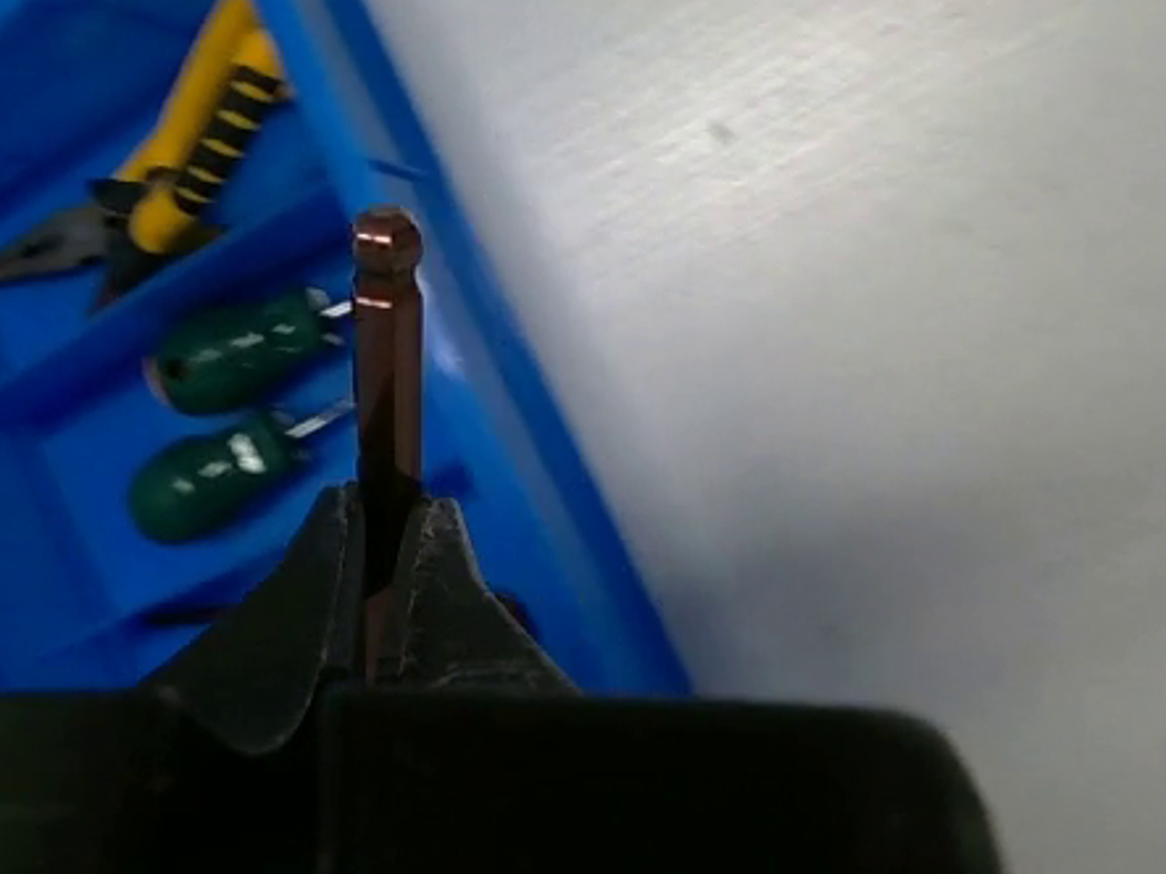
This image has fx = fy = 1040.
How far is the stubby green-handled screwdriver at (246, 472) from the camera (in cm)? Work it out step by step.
True size ≈ 2.5 cm
Opposite edges: (229, 429), (257, 500)
Size in pixels = √((257 − 229)² + (500 − 429)²) = 76 px
Distance from the camera = focal length × true size ÷ size in pixels = 1040 × 2.5 ÷ 76 = 34.2 cm
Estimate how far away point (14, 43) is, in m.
0.298
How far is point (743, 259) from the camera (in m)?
0.303
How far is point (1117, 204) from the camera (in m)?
0.270
